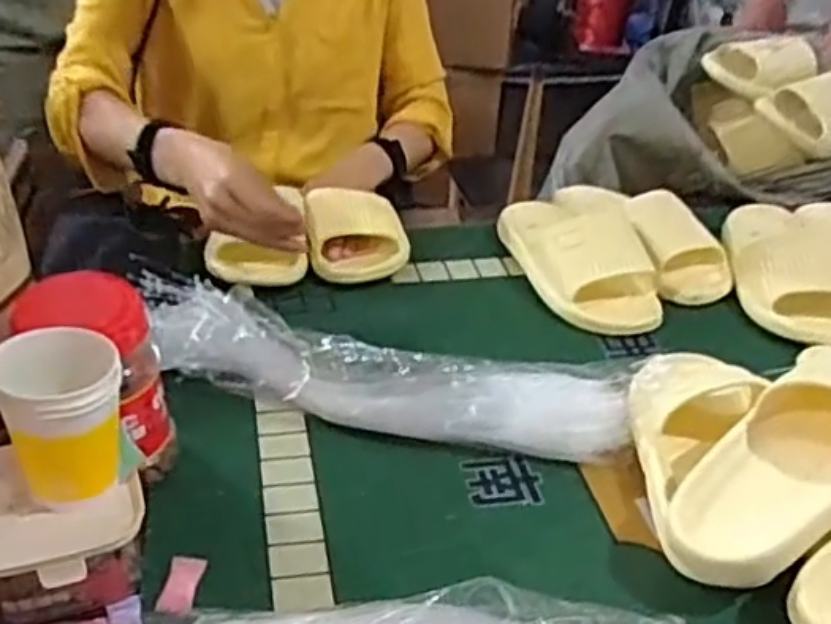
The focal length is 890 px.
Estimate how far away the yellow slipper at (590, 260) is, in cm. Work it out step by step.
Opposite edges: (540, 200), (632, 335)
Physical span across the line of sight ≈ 16.6 cm
Span in pixels = √((632 − 540)² + (335 − 200)²) = 163 px
Distance = focal length × physical span / span in pixels = 890 × 16.6 / 163 = 90.6 cm
